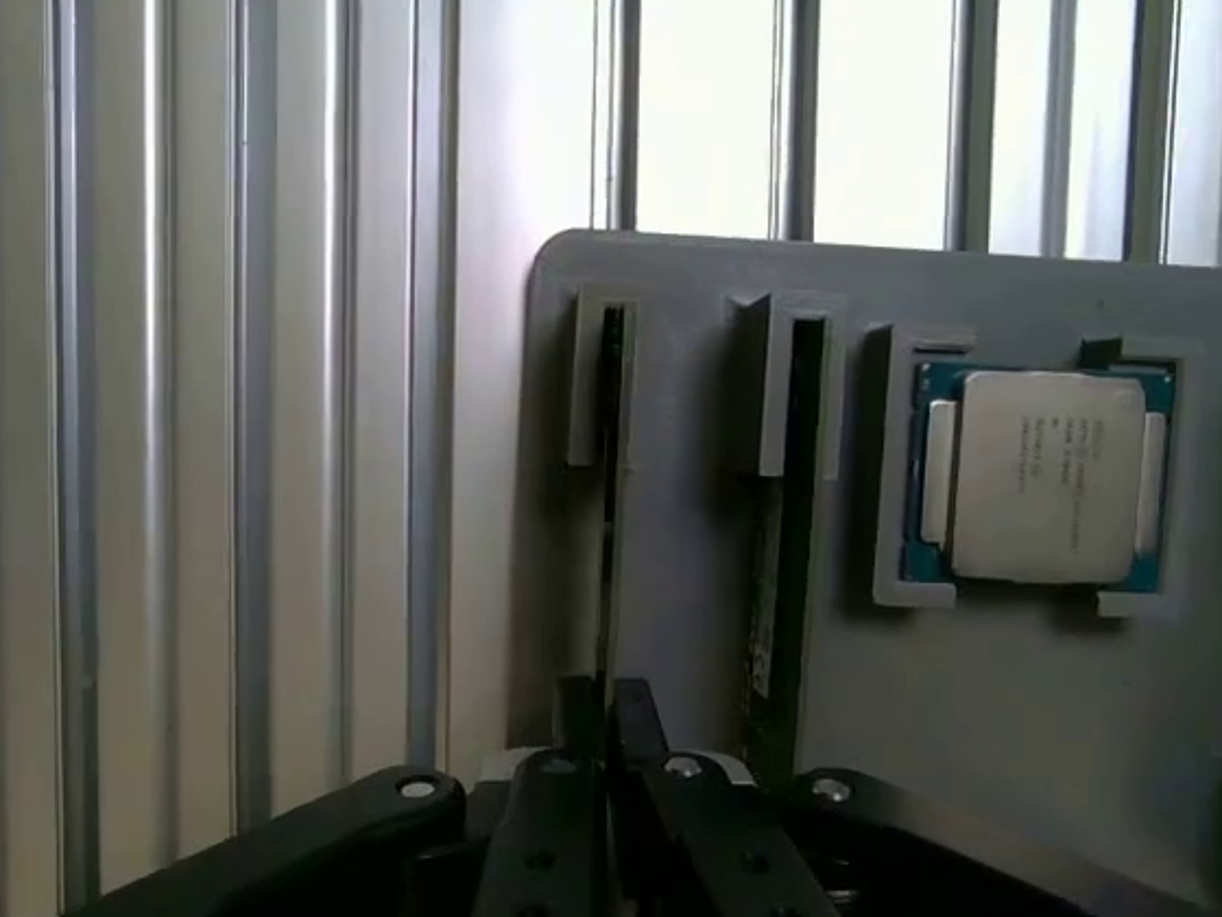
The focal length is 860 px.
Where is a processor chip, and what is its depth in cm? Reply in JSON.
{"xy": [1050, 444], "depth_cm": 17.0}
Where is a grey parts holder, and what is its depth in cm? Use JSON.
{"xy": [1074, 721], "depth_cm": 18.7}
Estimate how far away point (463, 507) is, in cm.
19.0
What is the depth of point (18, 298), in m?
0.190
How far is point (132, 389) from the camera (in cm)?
19.1
